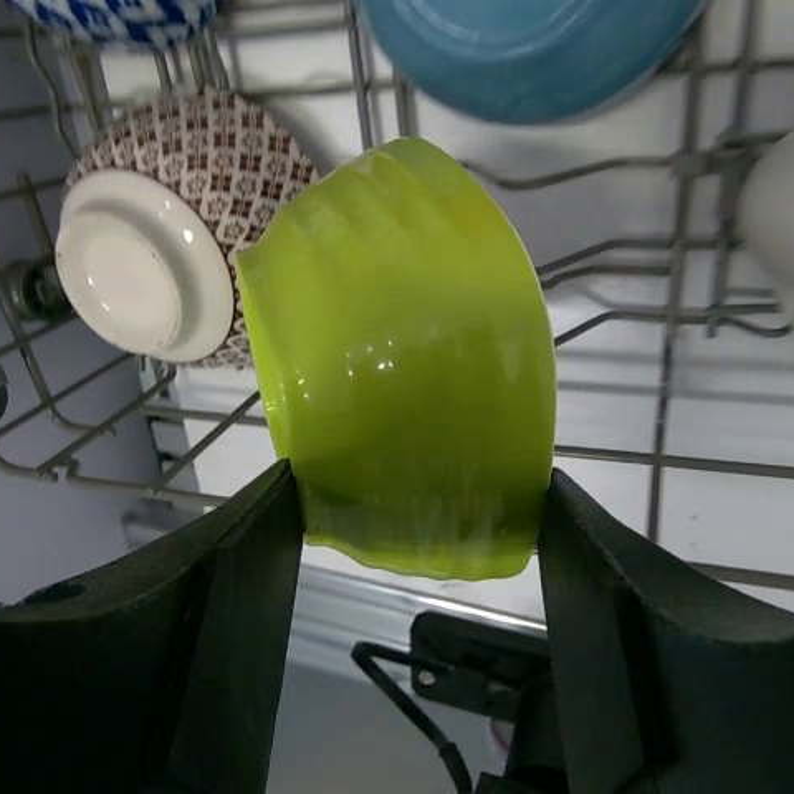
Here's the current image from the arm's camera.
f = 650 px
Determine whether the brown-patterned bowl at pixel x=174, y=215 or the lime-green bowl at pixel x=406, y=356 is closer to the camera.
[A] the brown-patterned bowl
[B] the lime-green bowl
[B] the lime-green bowl
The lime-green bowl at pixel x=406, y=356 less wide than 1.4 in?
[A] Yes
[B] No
[B] No
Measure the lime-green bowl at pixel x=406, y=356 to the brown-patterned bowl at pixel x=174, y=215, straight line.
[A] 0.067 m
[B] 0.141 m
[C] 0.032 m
[B] 0.141 m
